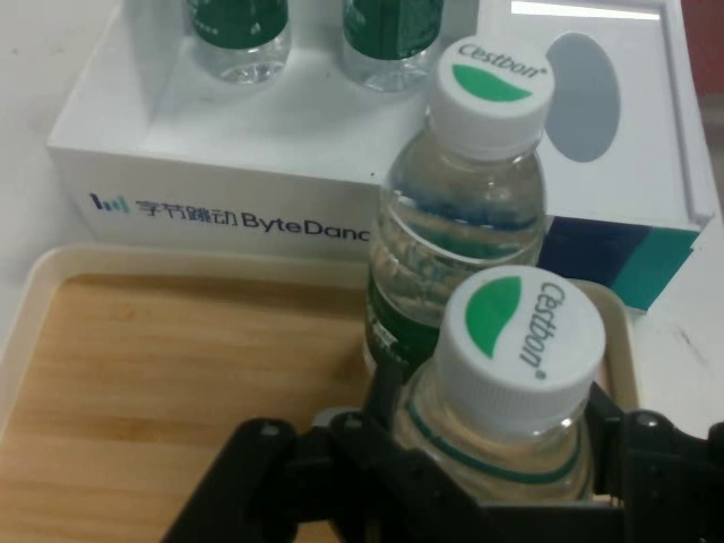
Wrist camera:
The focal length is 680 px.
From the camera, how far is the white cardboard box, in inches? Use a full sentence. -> The photo places the white cardboard box at a depth of 16.4 inches.
